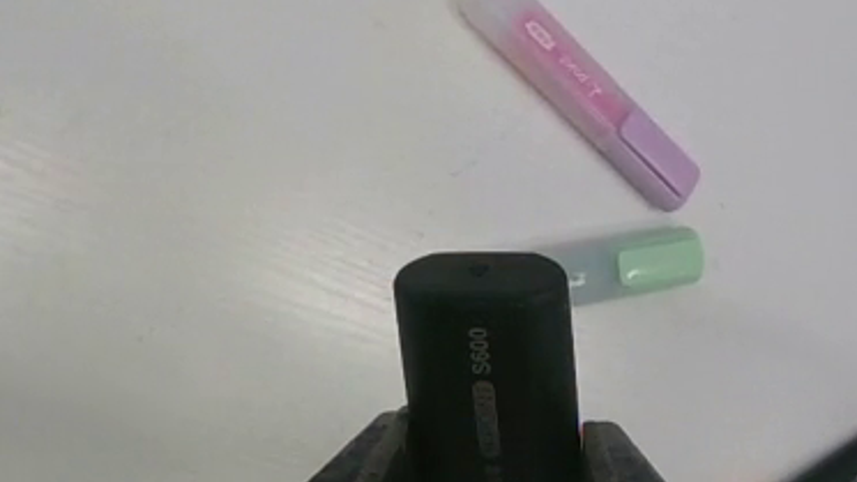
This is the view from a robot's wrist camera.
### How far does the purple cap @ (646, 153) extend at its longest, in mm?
40 mm

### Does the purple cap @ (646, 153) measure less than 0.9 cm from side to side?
No

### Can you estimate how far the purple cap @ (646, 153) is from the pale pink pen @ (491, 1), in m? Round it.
0.08 m

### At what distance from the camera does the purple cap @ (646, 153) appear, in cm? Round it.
35 cm

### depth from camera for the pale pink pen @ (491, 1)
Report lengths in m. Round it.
0.32 m

